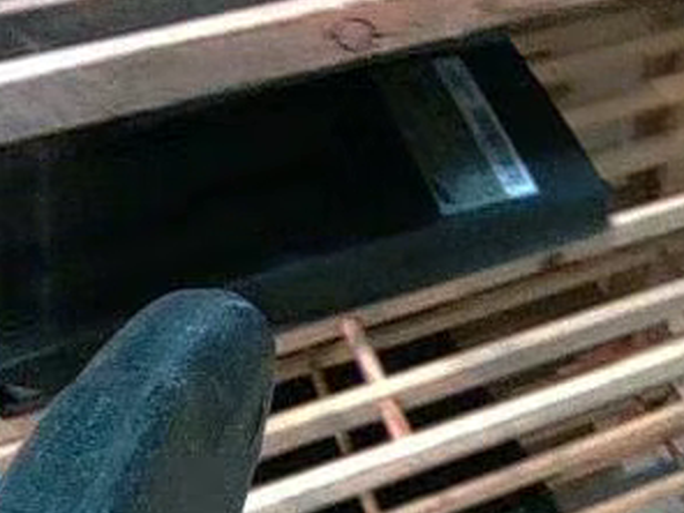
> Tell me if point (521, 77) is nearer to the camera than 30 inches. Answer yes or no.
Yes
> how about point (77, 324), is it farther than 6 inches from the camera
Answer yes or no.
Yes
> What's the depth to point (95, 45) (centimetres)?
Looks like 20 centimetres.
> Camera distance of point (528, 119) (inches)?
16 inches from the camera.
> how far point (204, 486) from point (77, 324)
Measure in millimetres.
Around 272 millimetres, point to point.
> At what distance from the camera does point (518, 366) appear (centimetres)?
The depth is 36 centimetres.
